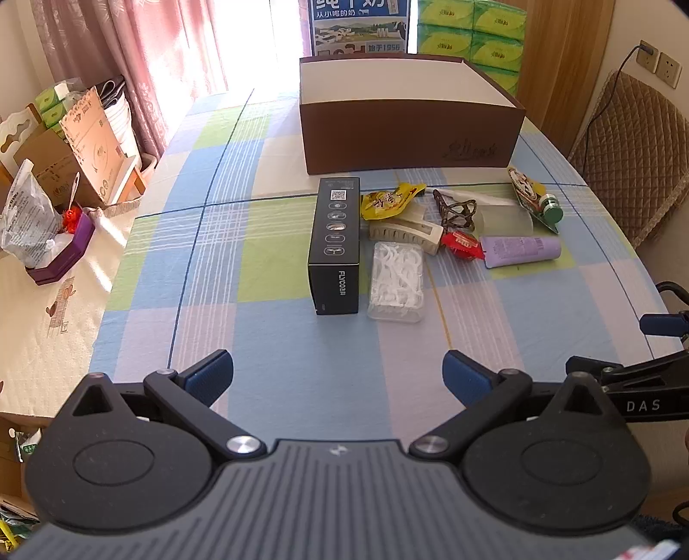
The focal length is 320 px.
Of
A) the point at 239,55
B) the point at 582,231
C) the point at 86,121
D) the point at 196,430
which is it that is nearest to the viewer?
the point at 196,430

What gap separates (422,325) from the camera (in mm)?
317

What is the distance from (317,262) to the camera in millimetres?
267

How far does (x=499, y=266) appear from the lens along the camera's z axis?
35.6cm

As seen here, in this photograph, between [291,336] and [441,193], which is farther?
[441,193]

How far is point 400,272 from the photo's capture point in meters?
0.328

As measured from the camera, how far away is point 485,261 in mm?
356

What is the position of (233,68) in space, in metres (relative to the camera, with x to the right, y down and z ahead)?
(-0.510, -1.003, 1.273)

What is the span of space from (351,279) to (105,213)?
101.6 centimetres

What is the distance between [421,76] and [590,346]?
573 millimetres

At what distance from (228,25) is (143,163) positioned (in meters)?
0.873

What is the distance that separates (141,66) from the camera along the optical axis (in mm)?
1099

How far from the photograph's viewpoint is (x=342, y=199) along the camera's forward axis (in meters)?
0.316

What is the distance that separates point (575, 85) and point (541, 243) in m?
0.862

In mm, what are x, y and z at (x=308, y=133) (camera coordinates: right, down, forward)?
(-41, -191, 404)

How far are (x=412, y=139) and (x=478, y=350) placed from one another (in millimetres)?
301

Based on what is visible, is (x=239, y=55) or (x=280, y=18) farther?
(x=239, y=55)

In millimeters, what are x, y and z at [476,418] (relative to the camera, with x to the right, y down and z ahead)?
(34, 35, 68)

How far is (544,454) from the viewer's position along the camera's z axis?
0.161 feet

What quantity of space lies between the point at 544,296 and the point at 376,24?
0.601m

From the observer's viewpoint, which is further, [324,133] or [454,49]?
[454,49]

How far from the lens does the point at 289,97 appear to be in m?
0.643

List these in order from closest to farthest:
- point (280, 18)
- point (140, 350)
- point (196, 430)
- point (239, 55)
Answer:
point (196, 430) → point (140, 350) → point (280, 18) → point (239, 55)
